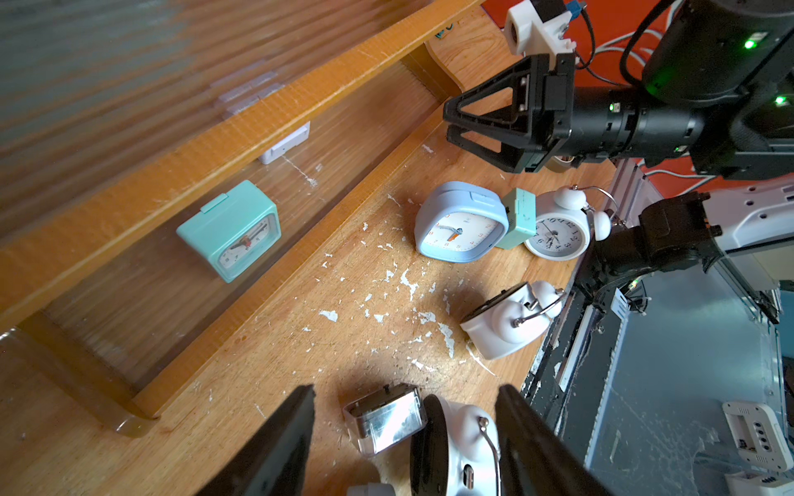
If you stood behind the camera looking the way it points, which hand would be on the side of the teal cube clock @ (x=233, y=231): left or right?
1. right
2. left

2. left

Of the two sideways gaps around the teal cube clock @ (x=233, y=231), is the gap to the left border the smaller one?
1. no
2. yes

2. yes

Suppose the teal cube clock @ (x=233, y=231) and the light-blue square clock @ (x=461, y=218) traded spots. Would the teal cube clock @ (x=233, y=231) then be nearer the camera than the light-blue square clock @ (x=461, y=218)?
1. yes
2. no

2. no

